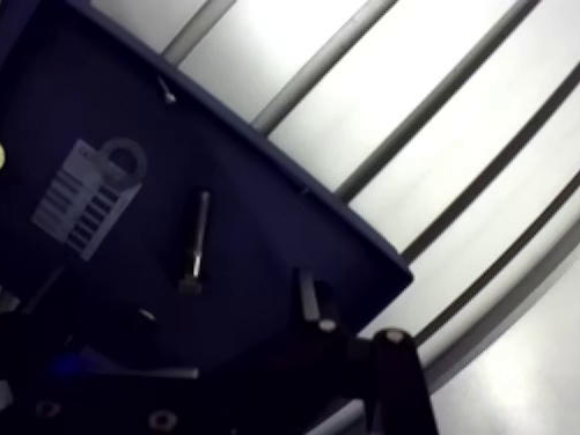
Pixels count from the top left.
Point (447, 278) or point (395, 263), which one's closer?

point (395, 263)

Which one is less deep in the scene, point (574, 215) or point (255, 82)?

point (255, 82)

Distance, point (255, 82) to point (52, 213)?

4.4 in

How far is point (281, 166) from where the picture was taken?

6.8 in

